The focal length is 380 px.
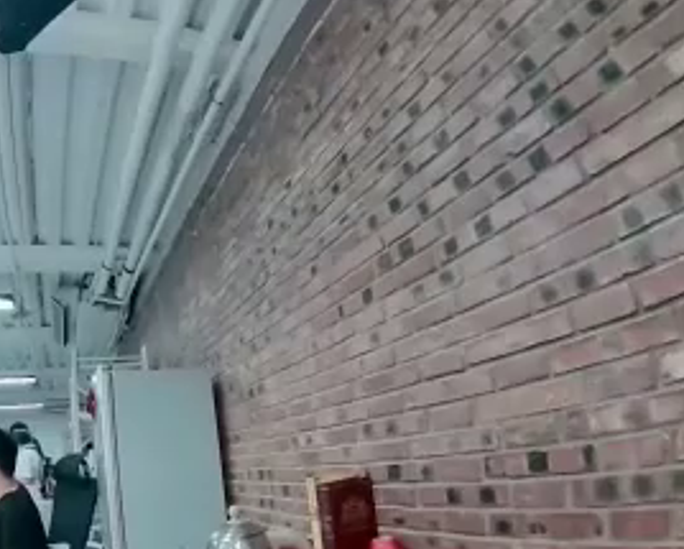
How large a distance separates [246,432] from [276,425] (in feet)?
0.81

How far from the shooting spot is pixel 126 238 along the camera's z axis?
2325 millimetres

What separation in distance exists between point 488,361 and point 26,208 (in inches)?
106.95

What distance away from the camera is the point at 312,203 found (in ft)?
4.33

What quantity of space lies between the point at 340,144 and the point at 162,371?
1.16 m

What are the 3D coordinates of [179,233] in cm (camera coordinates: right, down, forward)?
(-97.9, -29.2, 232.5)

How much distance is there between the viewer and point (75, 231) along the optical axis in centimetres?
248.2

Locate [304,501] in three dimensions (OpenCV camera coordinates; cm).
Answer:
(-7.8, 74.7, 116.7)

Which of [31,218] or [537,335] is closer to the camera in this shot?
[537,335]

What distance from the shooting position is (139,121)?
1.53 m

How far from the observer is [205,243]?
6.548ft

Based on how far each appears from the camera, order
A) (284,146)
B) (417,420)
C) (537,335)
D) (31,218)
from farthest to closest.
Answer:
(31,218)
(284,146)
(417,420)
(537,335)

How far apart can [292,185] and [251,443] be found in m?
1.02

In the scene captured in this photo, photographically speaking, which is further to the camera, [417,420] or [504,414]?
[417,420]

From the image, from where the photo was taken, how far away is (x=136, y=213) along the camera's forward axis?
2.15 metres

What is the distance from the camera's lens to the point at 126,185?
1791 mm

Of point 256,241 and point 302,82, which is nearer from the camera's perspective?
point 302,82

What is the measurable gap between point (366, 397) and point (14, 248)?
109.38 inches

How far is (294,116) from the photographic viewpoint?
1429 mm

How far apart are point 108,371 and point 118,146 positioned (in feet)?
4.54

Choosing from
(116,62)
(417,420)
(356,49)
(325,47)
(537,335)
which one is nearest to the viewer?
(537,335)

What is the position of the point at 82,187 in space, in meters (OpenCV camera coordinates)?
(-1.595, -0.663, 2.174)

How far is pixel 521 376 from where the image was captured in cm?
76.3
